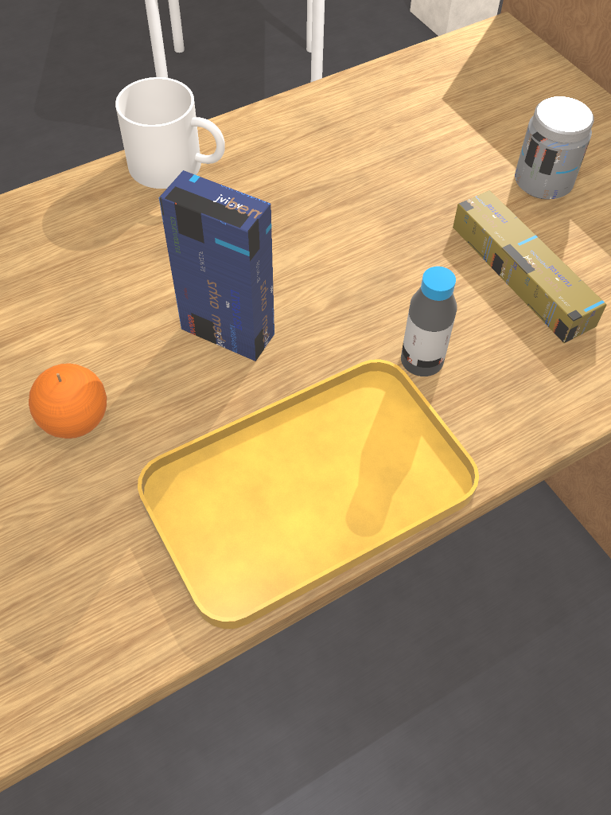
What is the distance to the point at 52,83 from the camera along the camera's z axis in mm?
2367

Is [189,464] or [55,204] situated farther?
[55,204]

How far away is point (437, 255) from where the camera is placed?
95.2 cm

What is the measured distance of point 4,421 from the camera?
2.701 feet

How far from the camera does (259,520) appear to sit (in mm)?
765

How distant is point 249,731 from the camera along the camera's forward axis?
1.419m

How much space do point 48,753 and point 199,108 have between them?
6.484ft

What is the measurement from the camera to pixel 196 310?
0.846 metres

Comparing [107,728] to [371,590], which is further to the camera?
[371,590]

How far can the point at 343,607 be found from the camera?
60.62 inches

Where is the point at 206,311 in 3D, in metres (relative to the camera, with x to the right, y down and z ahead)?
(-0.097, -0.094, 0.839)

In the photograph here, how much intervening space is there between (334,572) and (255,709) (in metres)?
0.806

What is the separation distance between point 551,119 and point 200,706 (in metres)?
1.062

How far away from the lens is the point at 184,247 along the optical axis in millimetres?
775

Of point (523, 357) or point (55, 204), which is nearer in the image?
point (523, 357)

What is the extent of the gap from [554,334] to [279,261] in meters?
0.305

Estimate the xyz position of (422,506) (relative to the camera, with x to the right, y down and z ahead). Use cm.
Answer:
(10.6, 9.0, 77.5)
